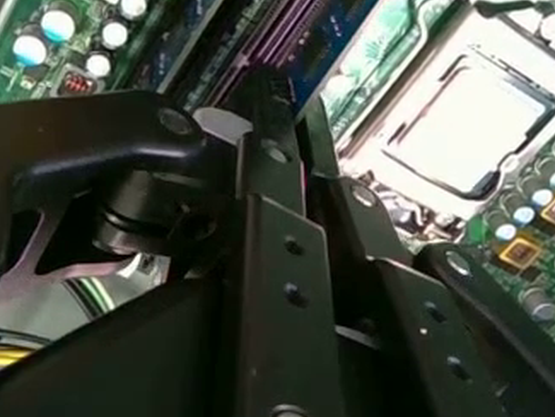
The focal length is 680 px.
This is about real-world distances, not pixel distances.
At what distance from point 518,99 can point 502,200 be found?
0.112 ft

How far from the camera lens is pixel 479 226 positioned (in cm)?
21.2

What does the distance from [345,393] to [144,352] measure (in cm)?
2.7

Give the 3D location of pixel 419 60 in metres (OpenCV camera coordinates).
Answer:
(0.036, -0.038, 0.175)

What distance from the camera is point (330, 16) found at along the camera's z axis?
0.156 meters

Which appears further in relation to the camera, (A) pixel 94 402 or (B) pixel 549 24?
(B) pixel 549 24

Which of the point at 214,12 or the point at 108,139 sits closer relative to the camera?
the point at 108,139

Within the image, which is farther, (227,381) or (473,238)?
(473,238)

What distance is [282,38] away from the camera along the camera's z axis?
163 millimetres

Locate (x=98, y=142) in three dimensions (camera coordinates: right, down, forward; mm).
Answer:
(-27, -10, 100)

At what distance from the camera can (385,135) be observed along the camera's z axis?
0.186 m

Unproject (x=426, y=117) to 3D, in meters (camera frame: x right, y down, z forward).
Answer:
(0.039, -0.025, 0.183)

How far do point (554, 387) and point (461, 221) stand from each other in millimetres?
105

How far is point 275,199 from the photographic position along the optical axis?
116 mm

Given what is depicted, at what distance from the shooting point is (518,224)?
21.1cm

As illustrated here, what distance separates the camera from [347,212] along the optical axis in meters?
0.126

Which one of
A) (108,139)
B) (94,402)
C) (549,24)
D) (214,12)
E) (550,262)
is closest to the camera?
(94,402)

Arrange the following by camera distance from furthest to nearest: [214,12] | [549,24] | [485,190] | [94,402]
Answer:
[485,190], [549,24], [214,12], [94,402]

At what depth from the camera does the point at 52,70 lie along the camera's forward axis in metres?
0.165

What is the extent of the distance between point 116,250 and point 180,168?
0.059 feet

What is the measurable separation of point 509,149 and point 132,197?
0.122 m

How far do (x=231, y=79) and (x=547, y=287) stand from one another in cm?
13.5

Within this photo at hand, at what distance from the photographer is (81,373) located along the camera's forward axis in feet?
0.236
